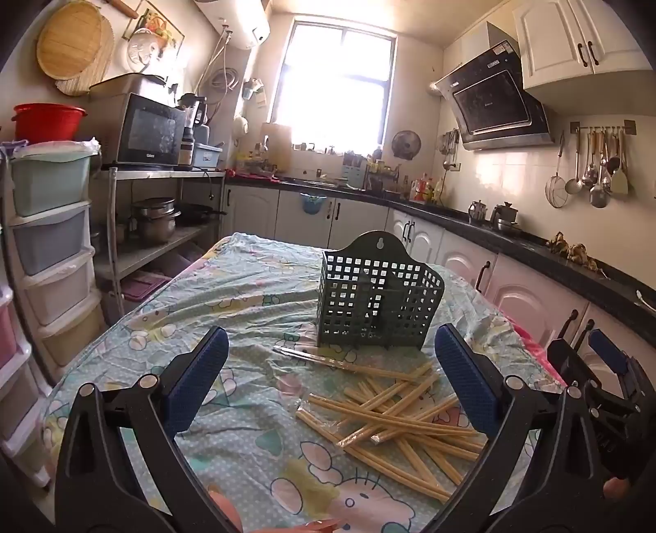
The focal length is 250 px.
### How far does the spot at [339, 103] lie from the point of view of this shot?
2.16 meters

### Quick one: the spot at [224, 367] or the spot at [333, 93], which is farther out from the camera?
the spot at [333, 93]

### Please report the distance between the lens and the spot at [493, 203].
1.37 meters

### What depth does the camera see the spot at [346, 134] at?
2.25 meters

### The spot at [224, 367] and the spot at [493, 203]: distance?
1.72 meters

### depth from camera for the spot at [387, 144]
2.21 meters

